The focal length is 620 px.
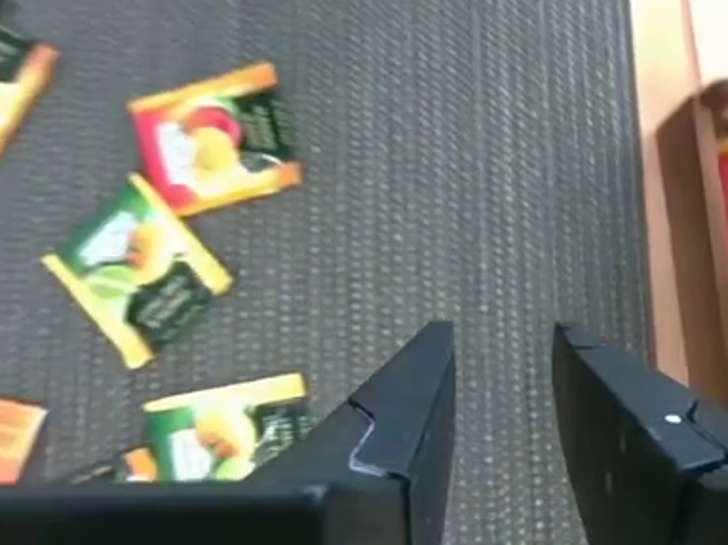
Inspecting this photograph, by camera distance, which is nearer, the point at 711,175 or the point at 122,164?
the point at 711,175

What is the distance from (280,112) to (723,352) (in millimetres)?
253

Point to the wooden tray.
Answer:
(713, 319)

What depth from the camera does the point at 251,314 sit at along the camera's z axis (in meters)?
0.321

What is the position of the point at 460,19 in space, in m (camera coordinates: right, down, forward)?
(0.052, -0.135, 0.322)

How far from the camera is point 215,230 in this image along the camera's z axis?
0.328 metres

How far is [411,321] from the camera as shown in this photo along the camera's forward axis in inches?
12.17

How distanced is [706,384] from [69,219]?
13.00 inches

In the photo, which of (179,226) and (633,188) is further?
(179,226)

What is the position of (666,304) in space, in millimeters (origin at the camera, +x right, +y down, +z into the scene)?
(151, 16, 292)

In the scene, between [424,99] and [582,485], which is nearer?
[582,485]

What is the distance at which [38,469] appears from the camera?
0.324 m

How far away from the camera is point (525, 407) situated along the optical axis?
0.297 metres

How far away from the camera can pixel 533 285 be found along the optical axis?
0.302 m

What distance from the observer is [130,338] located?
326 millimetres

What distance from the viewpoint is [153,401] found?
0.322 m

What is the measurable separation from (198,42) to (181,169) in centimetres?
7.0

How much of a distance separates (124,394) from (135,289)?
5.1 centimetres
